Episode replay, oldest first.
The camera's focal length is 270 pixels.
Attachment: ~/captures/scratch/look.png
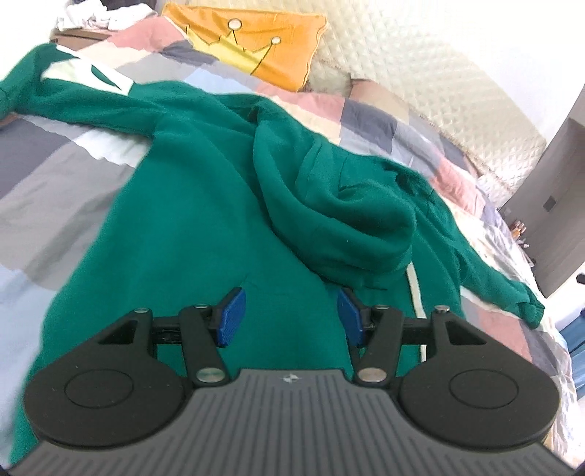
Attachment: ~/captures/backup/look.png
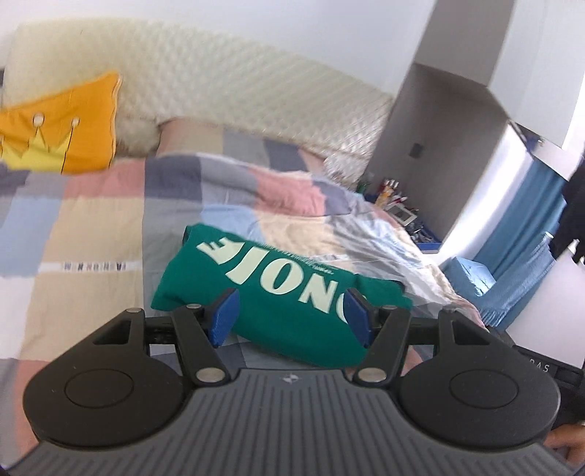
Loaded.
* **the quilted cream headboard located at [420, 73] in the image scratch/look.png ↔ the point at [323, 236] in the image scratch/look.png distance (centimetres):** 101
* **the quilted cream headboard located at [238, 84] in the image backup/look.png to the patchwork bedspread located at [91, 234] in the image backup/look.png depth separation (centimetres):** 41
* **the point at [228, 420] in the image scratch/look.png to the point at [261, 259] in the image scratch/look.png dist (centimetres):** 21
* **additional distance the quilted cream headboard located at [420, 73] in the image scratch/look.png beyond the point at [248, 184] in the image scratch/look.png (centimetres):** 57
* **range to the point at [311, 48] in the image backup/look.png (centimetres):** 100
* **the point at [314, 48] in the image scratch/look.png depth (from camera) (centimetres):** 83
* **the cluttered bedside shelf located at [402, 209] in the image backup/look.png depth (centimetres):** 158
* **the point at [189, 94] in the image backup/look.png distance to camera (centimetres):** 89
